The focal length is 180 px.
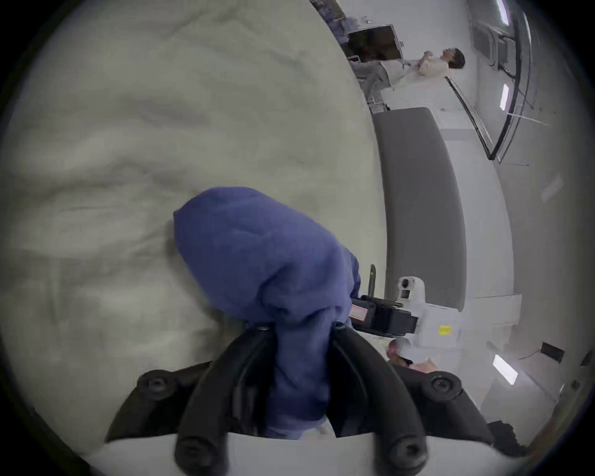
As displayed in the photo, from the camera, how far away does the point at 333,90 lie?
325 millimetres

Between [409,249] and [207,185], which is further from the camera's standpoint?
[409,249]

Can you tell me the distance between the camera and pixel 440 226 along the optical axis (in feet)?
2.584

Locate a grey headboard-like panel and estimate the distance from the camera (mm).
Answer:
[419,199], 874 mm

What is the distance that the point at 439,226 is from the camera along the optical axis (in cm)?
79.1

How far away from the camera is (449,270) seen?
72.4 centimetres

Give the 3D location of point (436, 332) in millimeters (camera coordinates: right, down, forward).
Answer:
(206, 139, 184)

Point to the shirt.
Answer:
(256, 256)

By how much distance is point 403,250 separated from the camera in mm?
890

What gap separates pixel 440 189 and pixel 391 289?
672 mm

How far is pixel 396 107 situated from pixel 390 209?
320.56 inches

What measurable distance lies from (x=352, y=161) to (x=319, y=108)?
172 mm

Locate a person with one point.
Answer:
(427, 66)

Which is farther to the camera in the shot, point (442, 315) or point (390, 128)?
point (390, 128)

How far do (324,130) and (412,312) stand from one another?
31.5 centimetres

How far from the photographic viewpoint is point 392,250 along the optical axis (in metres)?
0.925

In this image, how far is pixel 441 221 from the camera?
78.7 cm

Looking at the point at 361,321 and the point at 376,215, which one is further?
the point at 376,215

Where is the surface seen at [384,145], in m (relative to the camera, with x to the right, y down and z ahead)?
(0.616, -0.660, 1.049)

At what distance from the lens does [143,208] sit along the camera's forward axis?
0.065m
